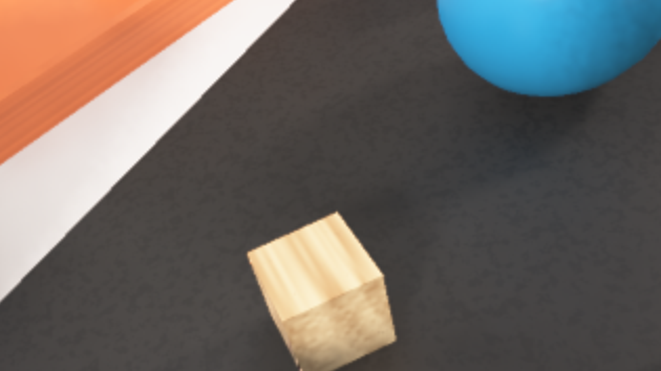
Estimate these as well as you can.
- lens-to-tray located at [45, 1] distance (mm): 318
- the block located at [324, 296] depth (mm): 126
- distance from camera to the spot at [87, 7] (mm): 301
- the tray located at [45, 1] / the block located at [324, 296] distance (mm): 256
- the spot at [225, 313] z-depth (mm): 154
